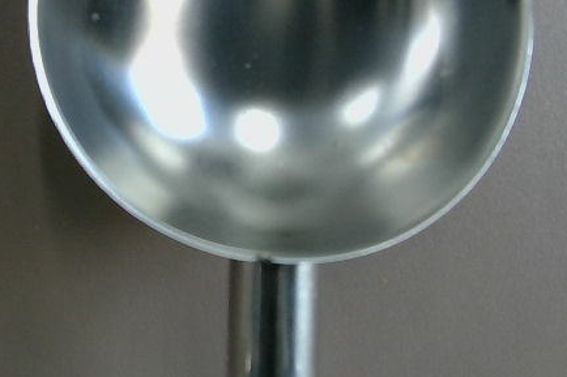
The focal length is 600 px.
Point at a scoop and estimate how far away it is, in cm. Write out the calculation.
Position in the image: (280, 30)
Endpoints: (76, 155), (494, 155)
Span in the image = 494 - 76 = 418 px
Physical span: about 9.5 cm
Depth = focal length * physical span / span in the image = 600 * 9.5 / 418 = 13.6 cm
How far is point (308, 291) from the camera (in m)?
0.13
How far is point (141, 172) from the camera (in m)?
0.13
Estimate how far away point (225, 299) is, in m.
0.17
